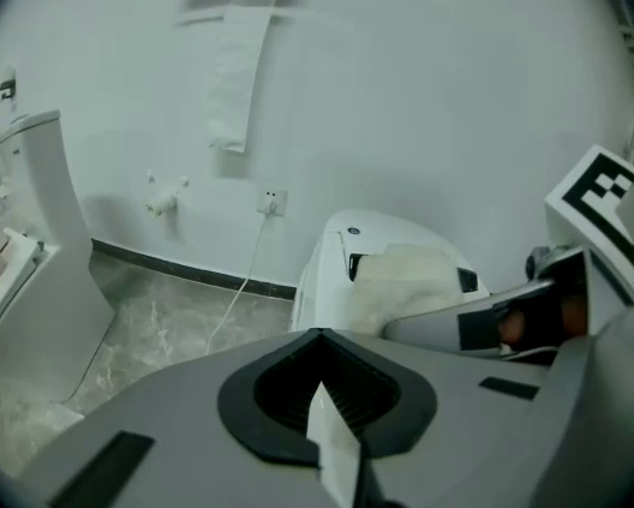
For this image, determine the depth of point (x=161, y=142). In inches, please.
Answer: Approx. 14.7 in
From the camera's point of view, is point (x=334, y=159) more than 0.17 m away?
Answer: Yep
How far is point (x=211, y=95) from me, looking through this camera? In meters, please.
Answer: Approx. 0.274 m
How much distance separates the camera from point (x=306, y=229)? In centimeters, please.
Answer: Approx. 56.3 cm
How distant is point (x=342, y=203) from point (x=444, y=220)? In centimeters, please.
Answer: Approx. 36.5 cm
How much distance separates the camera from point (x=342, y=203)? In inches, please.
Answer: Approx. 19.9 in
